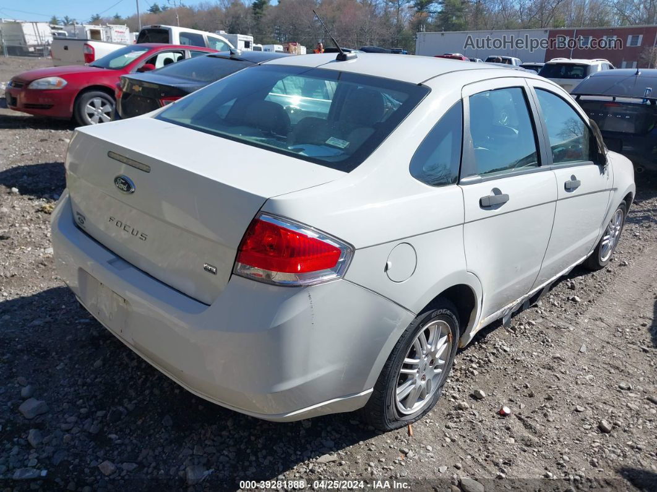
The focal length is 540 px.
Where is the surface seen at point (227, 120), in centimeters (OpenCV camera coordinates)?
(-56, -70, 299)

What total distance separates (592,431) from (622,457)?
20cm

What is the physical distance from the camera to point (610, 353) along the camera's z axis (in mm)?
3748

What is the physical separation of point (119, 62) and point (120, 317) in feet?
28.5

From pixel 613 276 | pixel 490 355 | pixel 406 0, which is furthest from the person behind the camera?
pixel 406 0

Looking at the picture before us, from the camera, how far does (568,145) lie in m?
3.81

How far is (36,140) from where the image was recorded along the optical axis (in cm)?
855

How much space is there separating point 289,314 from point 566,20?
235 ft

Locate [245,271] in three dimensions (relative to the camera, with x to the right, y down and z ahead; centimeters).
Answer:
(-31, 10, 205)

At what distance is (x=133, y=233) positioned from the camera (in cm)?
243

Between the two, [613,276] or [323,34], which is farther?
[323,34]

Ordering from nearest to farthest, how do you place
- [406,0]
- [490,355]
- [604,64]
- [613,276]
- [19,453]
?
[19,453] → [490,355] → [613,276] → [604,64] → [406,0]

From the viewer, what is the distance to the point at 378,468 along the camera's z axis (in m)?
2.54

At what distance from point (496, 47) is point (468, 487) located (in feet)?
151

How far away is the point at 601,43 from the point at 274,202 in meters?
46.4

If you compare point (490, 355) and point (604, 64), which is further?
point (604, 64)

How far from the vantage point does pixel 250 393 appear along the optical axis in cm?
209

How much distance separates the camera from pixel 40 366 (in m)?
3.05

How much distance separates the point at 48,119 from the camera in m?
10.6

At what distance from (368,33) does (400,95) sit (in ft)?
175

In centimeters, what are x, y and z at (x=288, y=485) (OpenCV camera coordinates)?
(-18, 107, 240)

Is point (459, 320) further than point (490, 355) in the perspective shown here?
No

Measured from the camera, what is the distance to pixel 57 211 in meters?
2.93
